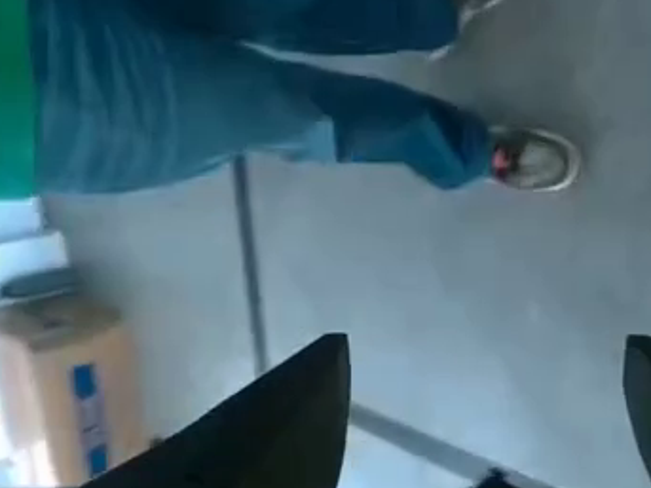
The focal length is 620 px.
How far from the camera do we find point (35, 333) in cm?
269.1

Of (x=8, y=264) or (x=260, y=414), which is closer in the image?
(x=260, y=414)

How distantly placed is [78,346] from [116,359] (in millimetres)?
170

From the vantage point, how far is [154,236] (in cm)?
232.8

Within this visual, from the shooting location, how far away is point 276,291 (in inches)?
66.97

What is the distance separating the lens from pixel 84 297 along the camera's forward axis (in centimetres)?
298.8

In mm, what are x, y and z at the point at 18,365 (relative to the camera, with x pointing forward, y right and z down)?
(2644, -1176, 476)

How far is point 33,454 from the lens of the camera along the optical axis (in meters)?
2.754

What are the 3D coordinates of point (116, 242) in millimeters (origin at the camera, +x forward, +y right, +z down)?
(2578, -791, -6)

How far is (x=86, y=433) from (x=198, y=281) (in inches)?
41.98

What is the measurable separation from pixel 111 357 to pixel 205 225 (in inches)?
40.50

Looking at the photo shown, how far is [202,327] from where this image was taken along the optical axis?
2.175 meters

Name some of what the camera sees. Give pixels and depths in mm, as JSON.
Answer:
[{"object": "cardboard box", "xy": [54, 382], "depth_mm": 2624}]

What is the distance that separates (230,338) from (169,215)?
47.8 cm

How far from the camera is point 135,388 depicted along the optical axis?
2820 mm

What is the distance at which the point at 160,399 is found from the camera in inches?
102.45
